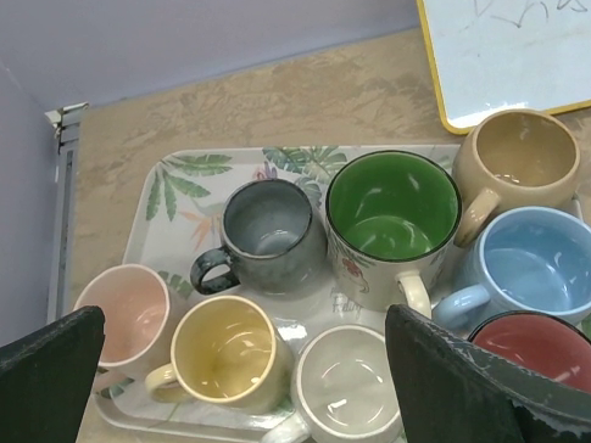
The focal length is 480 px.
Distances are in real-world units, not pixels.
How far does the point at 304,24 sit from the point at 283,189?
0.967 feet

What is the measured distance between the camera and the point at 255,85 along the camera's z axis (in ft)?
2.022

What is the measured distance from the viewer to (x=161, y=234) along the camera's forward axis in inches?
20.38

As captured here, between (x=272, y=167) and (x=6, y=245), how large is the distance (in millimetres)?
304

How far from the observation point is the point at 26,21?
0.540 meters

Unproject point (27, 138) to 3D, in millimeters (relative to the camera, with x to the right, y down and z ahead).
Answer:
(-345, -108, 590)

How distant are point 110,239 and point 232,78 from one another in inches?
10.41

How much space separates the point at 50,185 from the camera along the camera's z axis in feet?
2.030

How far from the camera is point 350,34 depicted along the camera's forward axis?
0.640 m

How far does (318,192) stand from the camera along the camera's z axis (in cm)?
51.5

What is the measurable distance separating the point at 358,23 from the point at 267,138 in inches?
8.08

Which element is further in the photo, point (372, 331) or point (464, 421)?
point (372, 331)

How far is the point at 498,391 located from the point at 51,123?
713 millimetres

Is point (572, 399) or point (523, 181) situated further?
point (523, 181)

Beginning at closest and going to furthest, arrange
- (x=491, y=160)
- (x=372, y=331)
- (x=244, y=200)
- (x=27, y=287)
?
(x=372, y=331)
(x=244, y=200)
(x=491, y=160)
(x=27, y=287)

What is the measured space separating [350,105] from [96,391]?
1.363ft

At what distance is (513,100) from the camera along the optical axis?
50.2 cm

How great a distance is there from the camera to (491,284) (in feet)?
1.159

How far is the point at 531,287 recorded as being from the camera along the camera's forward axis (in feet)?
1.401

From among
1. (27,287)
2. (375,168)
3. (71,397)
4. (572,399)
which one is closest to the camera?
(572,399)

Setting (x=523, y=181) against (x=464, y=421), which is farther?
(x=523, y=181)

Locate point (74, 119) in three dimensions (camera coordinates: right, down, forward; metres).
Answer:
(-0.308, -0.142, 0.648)

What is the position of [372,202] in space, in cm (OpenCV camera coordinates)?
(6.9, -1.7, 43.4)
